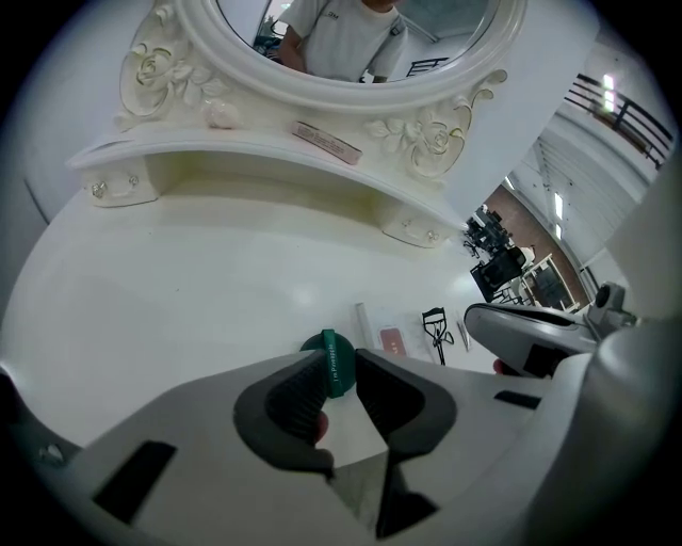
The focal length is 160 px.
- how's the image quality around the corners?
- dark, with heavy vignetting
- distance camera the point at (392, 339)
- 156mm.
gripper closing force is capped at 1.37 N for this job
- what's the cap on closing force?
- Closing force is capped at 1.37 N.
- Checking: how far is pixel (424, 347) from my camera right now?
- 180mm.
- Tell me how far into the scene the eyelash curler at (435, 328) sits, measured from the camera.
- 193mm.
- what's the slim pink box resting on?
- the raised shelf below the mirror
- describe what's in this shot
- A gripper is reaching over a white vanity table with an oval mirror, carved flowers and a few small cosmetic items, with a large indoor space behind it.
